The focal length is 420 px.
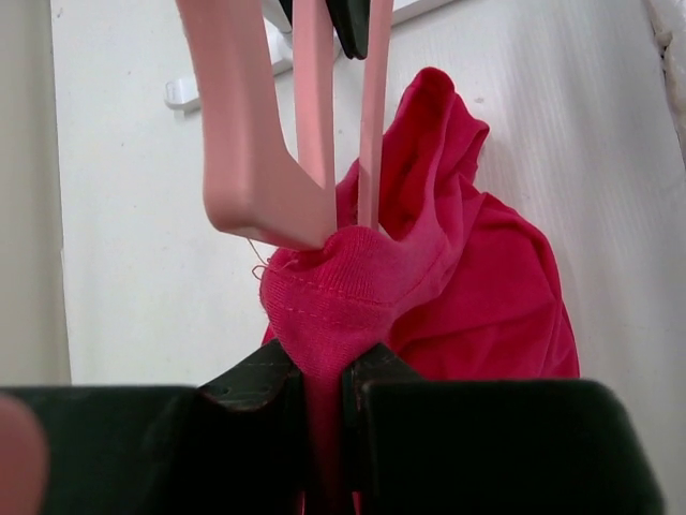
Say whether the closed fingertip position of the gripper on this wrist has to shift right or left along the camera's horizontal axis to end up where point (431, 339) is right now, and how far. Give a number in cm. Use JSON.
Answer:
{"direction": "right", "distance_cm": 6.3}

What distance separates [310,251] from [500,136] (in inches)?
10.75

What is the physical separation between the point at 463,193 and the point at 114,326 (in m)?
0.46

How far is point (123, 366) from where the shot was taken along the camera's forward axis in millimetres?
517

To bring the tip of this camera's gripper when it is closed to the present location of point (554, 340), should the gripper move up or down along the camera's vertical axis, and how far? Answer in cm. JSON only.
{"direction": "down", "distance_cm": 3.4}

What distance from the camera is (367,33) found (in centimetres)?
13.6

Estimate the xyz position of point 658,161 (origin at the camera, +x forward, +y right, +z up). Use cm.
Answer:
(27.1, 20.4, 6.7)

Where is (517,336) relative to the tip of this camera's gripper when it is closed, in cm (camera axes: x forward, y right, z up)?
(11.7, 11.5, -3.0)

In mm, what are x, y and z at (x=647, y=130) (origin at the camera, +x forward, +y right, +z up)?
(275, 200, 88)

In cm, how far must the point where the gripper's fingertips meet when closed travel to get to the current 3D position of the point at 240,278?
30.2

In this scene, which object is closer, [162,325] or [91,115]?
[162,325]

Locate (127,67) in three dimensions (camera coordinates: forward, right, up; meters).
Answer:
(0.536, -0.283, 0.254)

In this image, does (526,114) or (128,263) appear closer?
(526,114)

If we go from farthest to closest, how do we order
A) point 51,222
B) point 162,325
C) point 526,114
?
point 51,222 → point 162,325 → point 526,114

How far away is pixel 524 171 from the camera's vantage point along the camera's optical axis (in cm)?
31.0

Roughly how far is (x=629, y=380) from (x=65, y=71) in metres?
0.77

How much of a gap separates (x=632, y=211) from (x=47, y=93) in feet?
2.50

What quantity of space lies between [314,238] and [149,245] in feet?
1.54

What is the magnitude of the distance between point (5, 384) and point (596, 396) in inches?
27.22

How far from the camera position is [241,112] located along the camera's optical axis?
65mm

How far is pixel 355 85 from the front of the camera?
378mm

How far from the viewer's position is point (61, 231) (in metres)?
0.59

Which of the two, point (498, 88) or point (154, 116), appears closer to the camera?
point (498, 88)

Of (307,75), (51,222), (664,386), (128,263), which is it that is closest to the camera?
(307,75)

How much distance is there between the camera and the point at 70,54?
1.972ft

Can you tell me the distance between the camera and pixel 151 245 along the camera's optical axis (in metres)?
0.50

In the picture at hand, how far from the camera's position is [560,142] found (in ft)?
0.98
